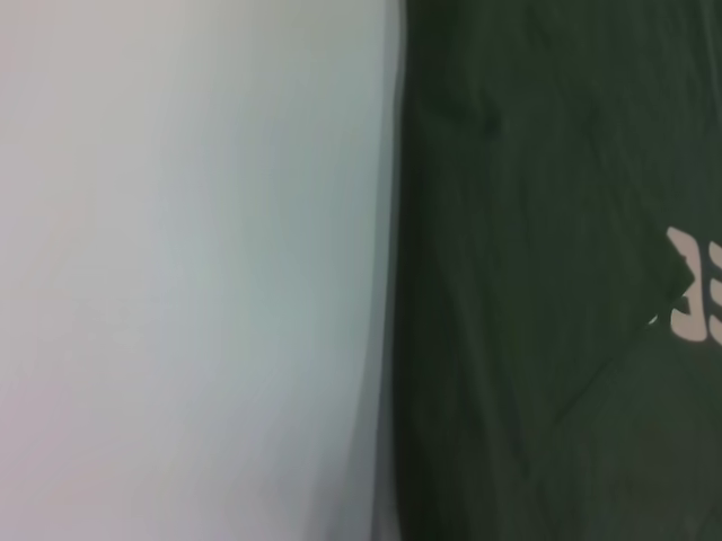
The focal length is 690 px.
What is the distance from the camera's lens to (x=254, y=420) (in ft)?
0.589

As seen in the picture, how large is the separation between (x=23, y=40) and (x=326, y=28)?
0.093 metres

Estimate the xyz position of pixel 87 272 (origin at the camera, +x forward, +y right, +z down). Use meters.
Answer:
(0.159, -0.061, -0.001)

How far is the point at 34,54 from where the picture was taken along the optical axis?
160 millimetres

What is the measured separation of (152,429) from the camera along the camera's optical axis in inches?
6.40

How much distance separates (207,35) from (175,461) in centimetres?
11.3

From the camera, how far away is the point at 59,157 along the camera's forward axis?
0.160 meters

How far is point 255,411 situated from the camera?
180 mm

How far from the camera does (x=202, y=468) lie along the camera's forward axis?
0.169 metres

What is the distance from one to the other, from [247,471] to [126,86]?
102 mm

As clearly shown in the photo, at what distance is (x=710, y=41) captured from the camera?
1.304 feet

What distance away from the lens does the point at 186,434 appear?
6.60 inches

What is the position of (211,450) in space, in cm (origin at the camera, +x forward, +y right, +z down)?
(17.1, -3.5, 4.4)

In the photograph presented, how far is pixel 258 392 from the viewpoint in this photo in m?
0.182

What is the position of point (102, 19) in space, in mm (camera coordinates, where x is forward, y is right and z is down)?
(171, -62, -63)

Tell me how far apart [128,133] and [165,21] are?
3.4cm
